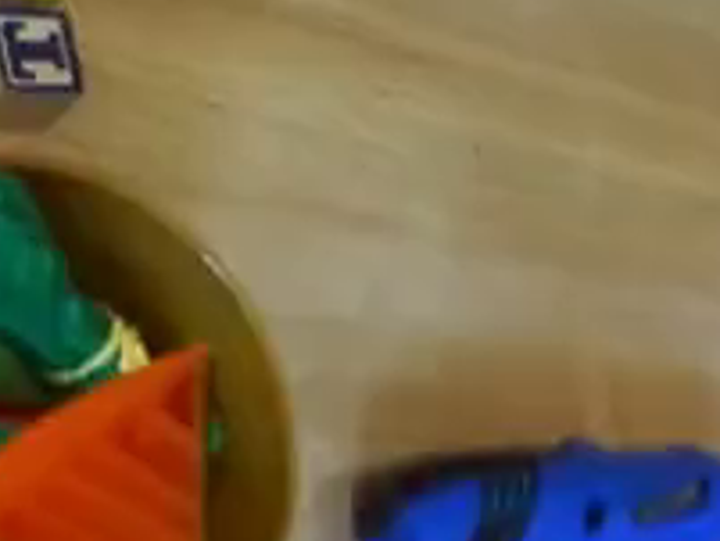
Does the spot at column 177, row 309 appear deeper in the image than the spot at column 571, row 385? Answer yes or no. no
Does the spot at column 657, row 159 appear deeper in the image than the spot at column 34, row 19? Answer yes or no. yes
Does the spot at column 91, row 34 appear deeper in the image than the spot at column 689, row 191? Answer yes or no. no
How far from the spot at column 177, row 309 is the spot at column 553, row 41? 378 millimeters
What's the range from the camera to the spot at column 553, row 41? 697 millimeters
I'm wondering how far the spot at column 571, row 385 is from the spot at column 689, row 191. 170 millimeters
